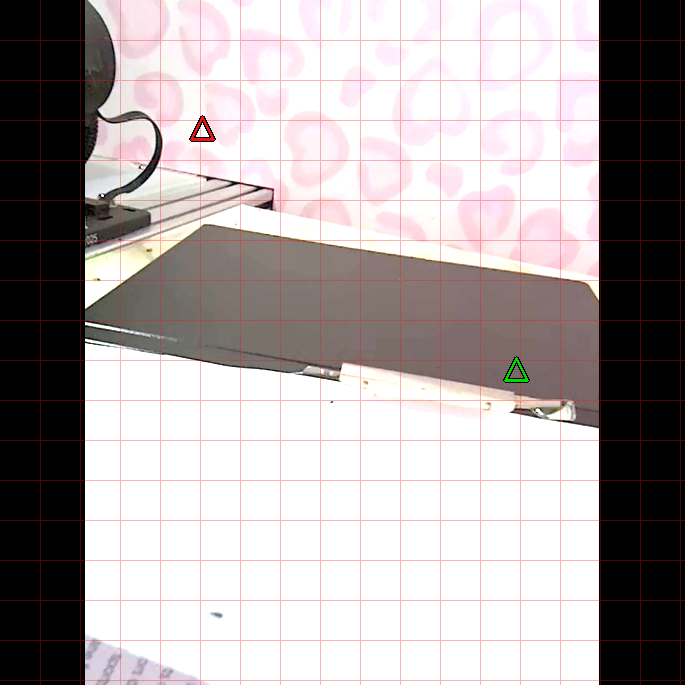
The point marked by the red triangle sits 69.3 cm from the camera.
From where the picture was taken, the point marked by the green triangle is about 32.0 cm away.
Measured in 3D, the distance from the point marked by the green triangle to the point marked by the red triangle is 51.0 cm.
